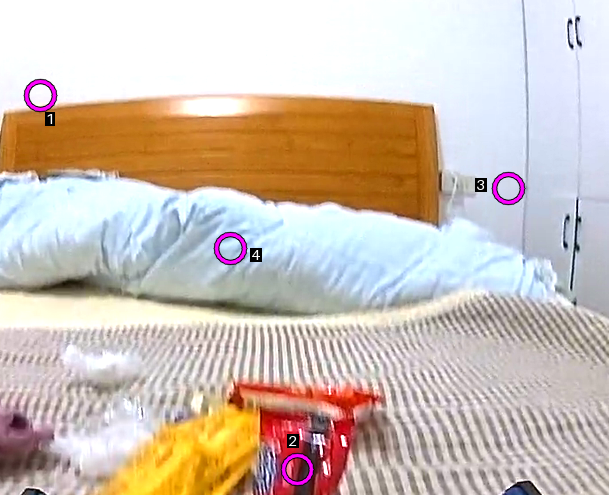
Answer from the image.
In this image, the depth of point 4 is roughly 1.00 m.
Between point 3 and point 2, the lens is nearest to point 2.
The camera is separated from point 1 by 2.01 m.
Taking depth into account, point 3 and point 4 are 1.62 m apart.
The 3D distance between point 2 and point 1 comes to 2.14 m.
